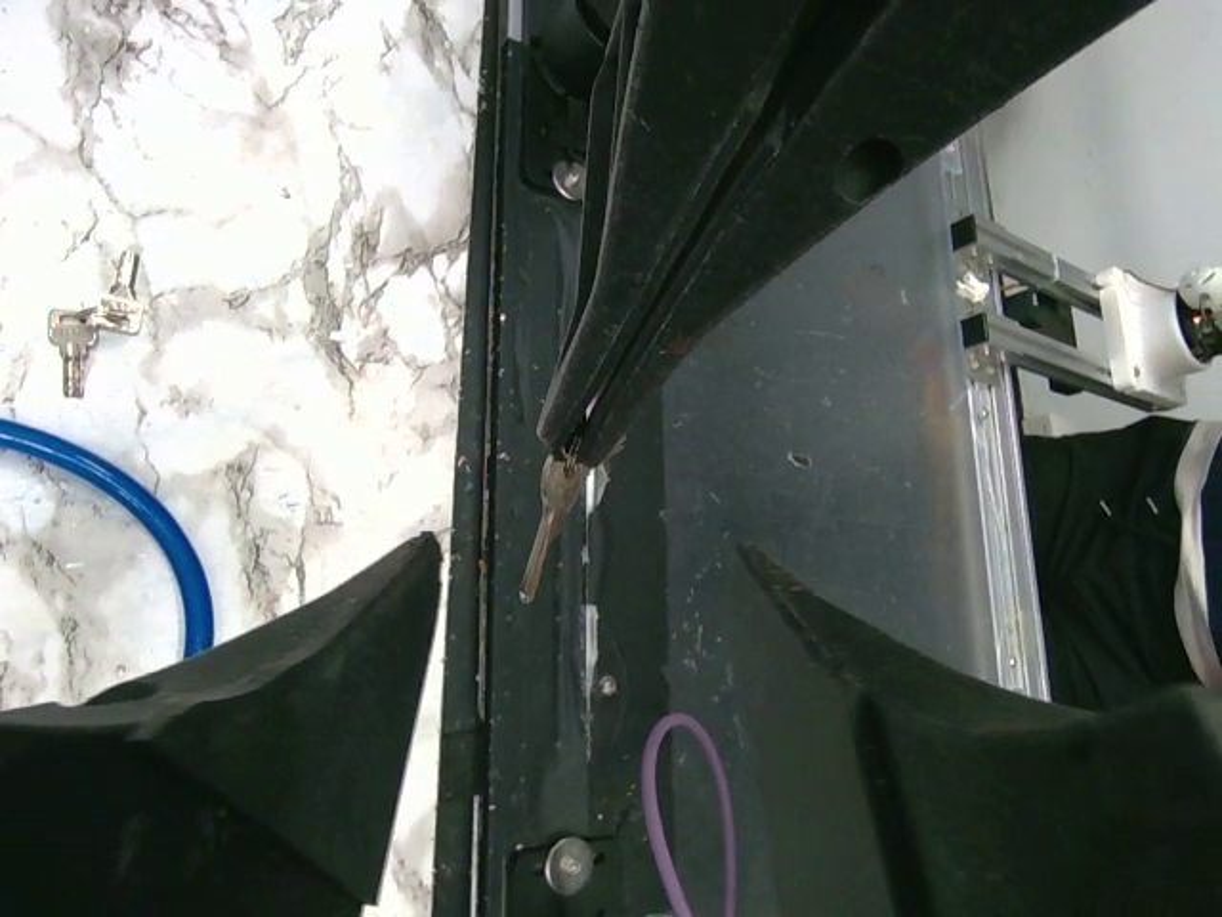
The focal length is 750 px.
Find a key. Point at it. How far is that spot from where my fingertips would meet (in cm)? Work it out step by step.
Where the fingertips would meet: pixel (584, 562), depth ≈ 14.9 cm
Key: pixel (69, 329), depth ≈ 34.0 cm
Ahead = object depth − fingertip depth = 34.0 − 14.9 = 19.1 cm
Right of the fingertips ≈ -24.5 cm
Down from the fingertips ≈ -8.2 cm
Distance = √(ahead² + right² + down²) = √(19.1² + (-24.5)² + (-8.2)²) = 32.1 cm
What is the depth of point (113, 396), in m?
0.35
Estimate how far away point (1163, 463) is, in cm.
83.2
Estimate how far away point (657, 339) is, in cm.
12.5
